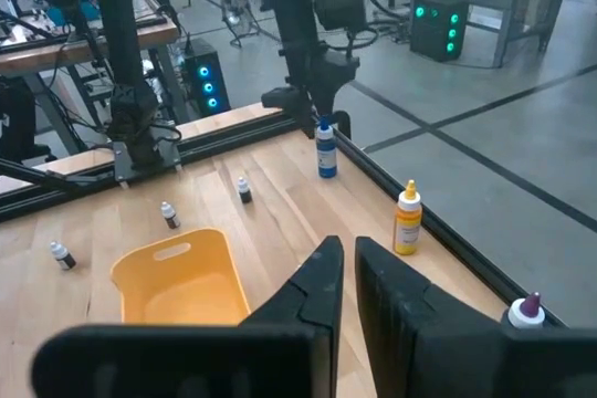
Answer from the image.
If we drive the gripper forward 800 mm, do the fingertips stop short of the point where they'd be even with the yellow tray at (176, 276)?
No
As pictured, is the yellow tray at (176, 276) to the right or the left of the gripper fingers?
Left
State whether the yellow bottle appears to the right or left of the fingertips in the image.
Right
Would 400 mm of travel straight ahead put the fingertips further forward than the yellow bottle?
Yes
Is the yellow tray at (176, 276) down or up from the yellow bottle as it appears in the image?
Down
